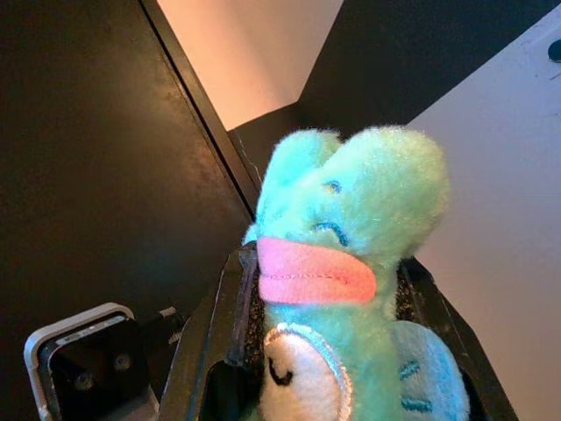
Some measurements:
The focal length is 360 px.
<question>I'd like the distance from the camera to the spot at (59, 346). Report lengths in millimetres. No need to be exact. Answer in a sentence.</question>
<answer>Measured from the camera, the spot at (59, 346) is 149 millimeters away.</answer>
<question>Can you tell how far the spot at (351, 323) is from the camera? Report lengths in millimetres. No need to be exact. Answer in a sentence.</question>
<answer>From the viewpoint of this photo, the spot at (351, 323) is 66 millimeters away.</answer>
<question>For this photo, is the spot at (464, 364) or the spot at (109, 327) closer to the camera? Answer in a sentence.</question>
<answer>When the spot at (464, 364) and the spot at (109, 327) are compared by distance to the camera, the closer is the spot at (464, 364).</answer>
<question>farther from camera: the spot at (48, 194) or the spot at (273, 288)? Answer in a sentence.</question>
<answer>In this photo, of the spot at (48, 194) and the spot at (273, 288), the more distant one is the spot at (48, 194).</answer>
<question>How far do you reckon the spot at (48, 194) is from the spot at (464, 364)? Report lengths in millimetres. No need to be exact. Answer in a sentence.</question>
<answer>The distance from the spot at (48, 194) to the spot at (464, 364) is 671 millimeters.</answer>
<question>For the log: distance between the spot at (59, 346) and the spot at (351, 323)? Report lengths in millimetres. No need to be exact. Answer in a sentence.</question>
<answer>Going straight from the spot at (59, 346) to the spot at (351, 323) covers 140 millimeters.</answer>
